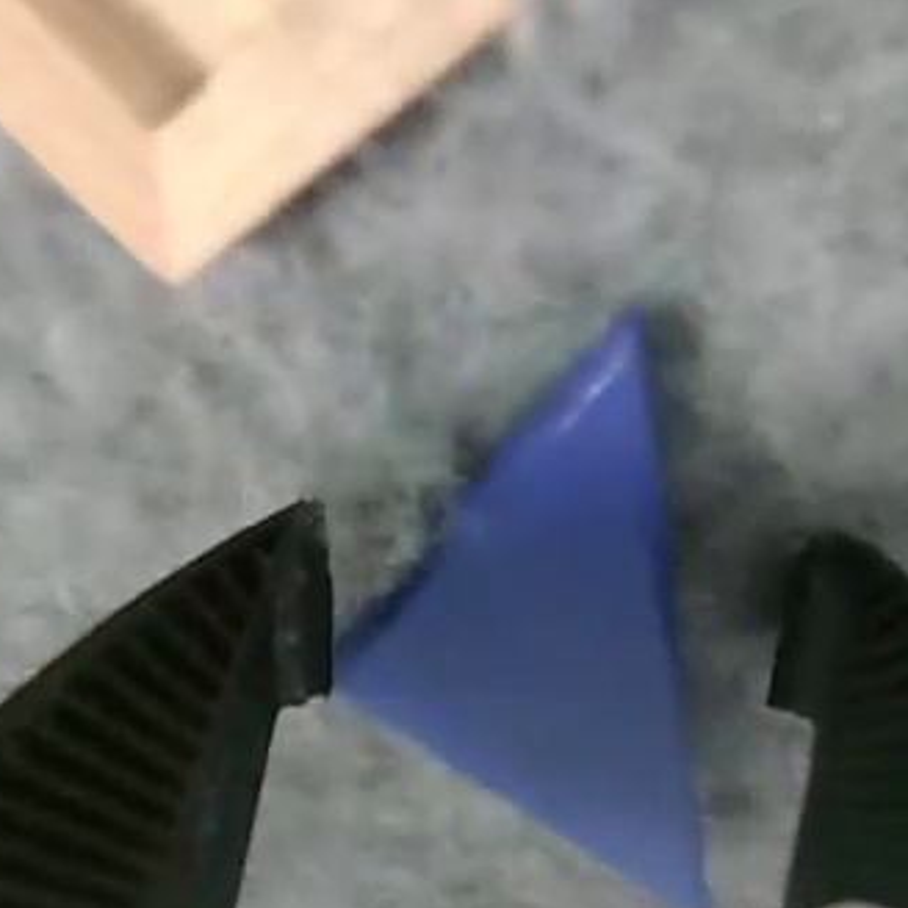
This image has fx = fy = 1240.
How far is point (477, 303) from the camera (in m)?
0.105
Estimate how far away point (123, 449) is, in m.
0.119
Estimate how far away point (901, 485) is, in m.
0.108
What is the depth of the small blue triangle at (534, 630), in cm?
12.8
